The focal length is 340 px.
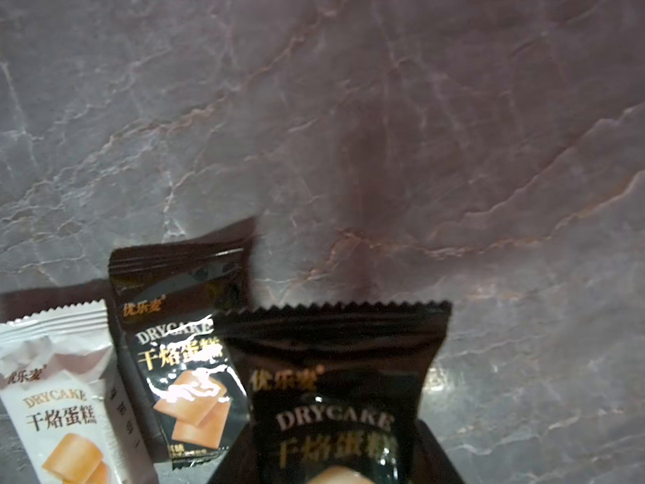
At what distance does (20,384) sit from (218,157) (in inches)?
4.45

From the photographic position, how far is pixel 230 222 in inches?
5.05

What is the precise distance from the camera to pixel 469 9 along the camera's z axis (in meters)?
0.108

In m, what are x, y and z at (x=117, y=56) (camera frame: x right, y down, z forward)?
(-0.069, -0.058, 0.118)

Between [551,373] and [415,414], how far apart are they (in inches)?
3.45

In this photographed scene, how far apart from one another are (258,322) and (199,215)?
6.1cm

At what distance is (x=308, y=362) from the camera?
8.1cm

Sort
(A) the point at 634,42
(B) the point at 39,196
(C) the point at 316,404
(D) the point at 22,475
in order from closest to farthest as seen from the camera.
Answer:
(C) the point at 316,404
(A) the point at 634,42
(B) the point at 39,196
(D) the point at 22,475

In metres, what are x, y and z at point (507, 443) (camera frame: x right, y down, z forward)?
(0.079, 0.080, 0.142)

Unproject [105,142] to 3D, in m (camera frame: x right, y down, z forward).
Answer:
(-0.078, -0.033, 0.125)

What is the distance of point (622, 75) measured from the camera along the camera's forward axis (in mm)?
109

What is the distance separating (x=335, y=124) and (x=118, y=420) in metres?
0.135

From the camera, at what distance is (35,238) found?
0.135 m

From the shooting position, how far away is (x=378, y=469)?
7.5 centimetres

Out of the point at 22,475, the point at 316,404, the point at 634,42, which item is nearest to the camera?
the point at 316,404

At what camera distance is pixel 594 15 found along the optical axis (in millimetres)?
106

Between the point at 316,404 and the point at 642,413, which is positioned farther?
the point at 642,413

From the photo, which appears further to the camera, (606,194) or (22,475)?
(22,475)

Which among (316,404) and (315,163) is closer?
(316,404)

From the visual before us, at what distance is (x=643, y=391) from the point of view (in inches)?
5.21

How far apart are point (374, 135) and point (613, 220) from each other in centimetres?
9.0

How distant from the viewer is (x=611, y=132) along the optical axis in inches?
4.43

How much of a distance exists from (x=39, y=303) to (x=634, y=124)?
230 mm
